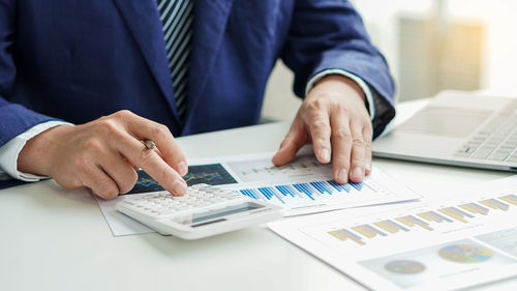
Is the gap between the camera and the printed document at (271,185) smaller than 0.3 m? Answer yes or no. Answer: no
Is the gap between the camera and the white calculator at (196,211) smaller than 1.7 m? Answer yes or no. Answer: yes
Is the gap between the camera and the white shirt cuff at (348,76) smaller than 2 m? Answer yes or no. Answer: yes
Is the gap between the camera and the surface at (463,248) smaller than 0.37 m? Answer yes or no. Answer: no
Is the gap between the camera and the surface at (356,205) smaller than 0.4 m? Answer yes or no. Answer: no
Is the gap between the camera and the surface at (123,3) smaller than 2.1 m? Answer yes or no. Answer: yes
